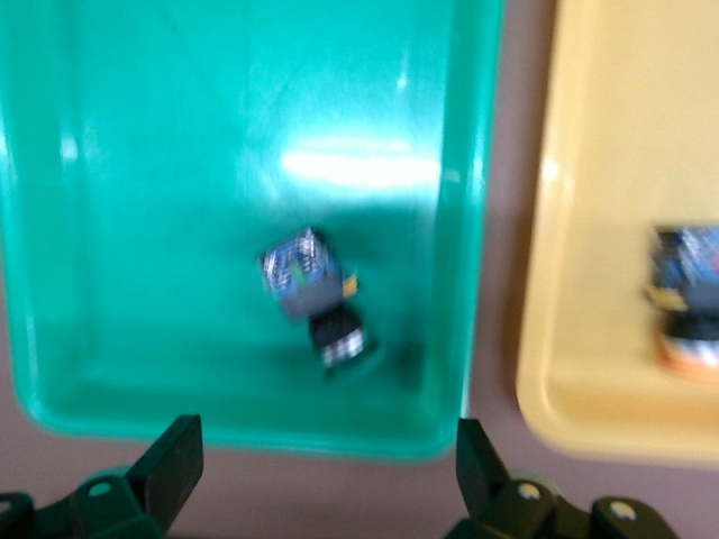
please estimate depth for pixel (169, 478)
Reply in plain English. 124 mm or so.
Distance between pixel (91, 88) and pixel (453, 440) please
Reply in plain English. Straight line: 278 mm.
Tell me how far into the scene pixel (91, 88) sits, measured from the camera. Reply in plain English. It's roughly 237 mm from the lens.
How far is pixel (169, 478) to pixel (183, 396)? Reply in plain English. Just about 145 mm.
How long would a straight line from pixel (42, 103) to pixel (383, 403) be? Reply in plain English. approx 251 mm
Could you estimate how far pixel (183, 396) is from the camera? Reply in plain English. 259 mm, roughly.
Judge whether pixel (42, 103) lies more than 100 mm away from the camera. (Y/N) Y.
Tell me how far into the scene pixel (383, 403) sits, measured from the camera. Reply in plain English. I'd estimate 255 mm.
